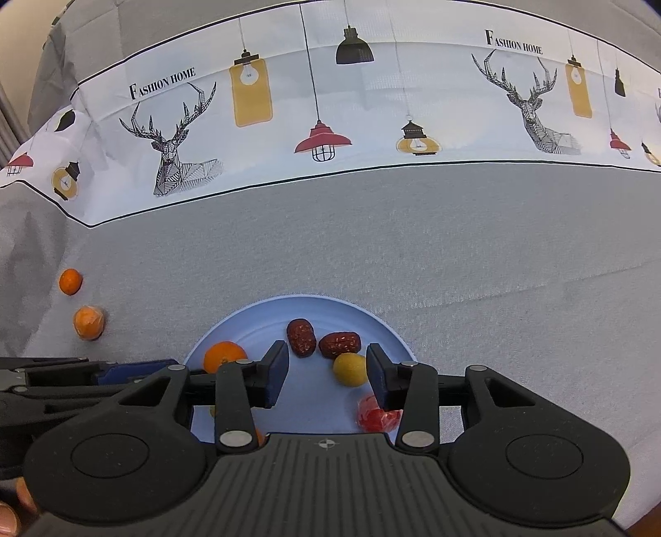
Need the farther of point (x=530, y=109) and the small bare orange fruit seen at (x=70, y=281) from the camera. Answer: point (x=530, y=109)
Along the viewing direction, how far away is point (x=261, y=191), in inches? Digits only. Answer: 15.4
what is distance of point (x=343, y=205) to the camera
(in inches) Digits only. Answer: 13.9
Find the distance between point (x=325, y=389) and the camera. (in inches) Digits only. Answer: 9.1
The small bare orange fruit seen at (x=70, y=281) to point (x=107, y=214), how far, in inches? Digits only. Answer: 6.0
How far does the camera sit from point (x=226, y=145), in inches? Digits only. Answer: 17.1
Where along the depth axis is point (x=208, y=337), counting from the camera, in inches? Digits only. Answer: 9.7
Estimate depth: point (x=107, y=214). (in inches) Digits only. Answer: 16.5
